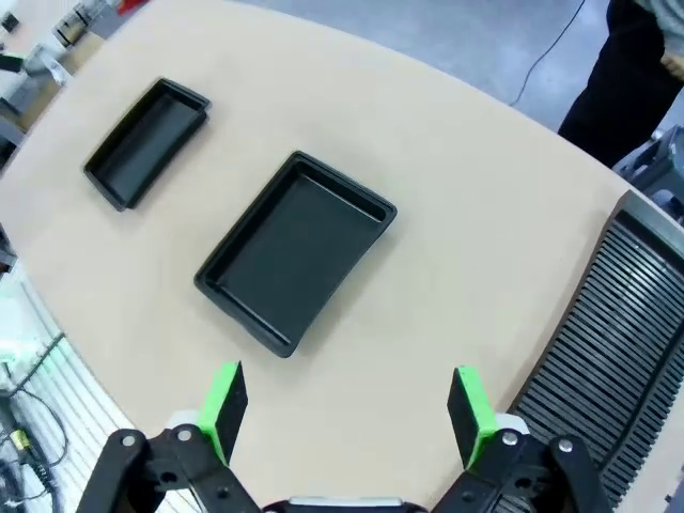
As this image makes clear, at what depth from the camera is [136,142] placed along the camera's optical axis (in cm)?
49.7

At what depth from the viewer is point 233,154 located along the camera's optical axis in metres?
0.467

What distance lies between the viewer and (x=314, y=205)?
16.87 inches

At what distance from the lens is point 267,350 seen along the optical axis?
1.295 feet

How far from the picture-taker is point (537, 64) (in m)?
1.461

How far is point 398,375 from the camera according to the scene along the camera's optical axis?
371 mm

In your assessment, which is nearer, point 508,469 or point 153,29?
point 508,469

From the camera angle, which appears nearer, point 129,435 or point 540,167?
point 129,435

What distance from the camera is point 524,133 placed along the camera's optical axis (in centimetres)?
42.5

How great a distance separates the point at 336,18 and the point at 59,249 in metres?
1.753

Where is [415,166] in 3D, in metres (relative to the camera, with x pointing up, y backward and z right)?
(0.117, -0.430, 0.084)

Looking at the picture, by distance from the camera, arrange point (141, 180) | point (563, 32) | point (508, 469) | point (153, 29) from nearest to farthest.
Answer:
point (508, 469)
point (141, 180)
point (153, 29)
point (563, 32)

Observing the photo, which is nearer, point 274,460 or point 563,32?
point 274,460

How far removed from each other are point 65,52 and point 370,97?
6.579 ft

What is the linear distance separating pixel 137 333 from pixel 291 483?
253mm

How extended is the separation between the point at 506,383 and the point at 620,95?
0.900 metres

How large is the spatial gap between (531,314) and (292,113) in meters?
0.381

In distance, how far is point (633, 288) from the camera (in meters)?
0.337

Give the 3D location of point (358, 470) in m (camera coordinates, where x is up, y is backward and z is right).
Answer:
(-0.206, -0.348, 0.016)

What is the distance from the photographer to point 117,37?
23.70 inches

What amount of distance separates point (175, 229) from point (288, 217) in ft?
0.490

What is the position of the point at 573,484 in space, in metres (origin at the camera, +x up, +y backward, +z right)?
(-0.053, -0.070, 0.056)

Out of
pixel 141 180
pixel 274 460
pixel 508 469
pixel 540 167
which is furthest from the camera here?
pixel 141 180
